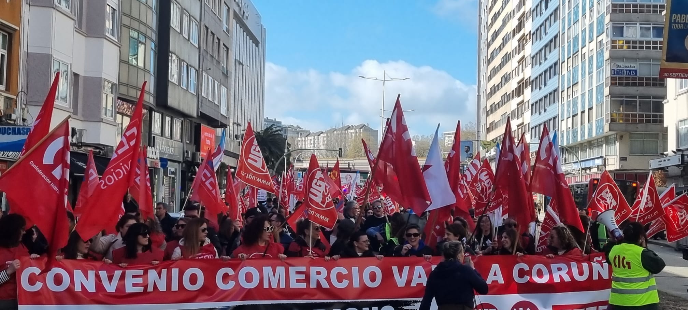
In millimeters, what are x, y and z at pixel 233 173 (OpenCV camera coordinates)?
(-7621, 1264, 53438)

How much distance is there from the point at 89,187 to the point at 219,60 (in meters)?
38.0

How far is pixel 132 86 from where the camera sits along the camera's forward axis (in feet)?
103

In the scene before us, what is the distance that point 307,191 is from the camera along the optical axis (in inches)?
445

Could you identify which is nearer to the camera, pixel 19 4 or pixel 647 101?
pixel 19 4

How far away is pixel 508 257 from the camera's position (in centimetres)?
917

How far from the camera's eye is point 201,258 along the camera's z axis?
28.0 feet

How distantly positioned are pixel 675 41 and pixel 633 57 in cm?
4162

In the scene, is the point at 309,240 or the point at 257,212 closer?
the point at 309,240

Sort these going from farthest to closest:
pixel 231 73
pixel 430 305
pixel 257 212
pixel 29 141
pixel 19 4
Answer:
pixel 231 73
pixel 19 4
pixel 257 212
pixel 29 141
pixel 430 305

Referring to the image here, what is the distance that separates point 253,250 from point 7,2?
15402 millimetres

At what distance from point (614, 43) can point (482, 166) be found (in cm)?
4293

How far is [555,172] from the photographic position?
10.4 meters

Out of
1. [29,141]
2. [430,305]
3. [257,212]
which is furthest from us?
[257,212]

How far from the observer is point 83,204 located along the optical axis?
9953mm

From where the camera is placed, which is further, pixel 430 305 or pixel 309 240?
pixel 309 240

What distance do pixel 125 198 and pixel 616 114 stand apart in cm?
4712

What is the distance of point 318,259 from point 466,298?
89.8 inches

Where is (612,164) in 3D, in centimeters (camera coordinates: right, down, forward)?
(2002, 67, 5750)

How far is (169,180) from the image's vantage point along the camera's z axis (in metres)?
40.5

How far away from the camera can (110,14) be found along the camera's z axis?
27.7m

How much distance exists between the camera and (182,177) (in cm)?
4325

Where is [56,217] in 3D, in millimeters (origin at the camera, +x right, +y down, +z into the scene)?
(-2684, 585, 7203)
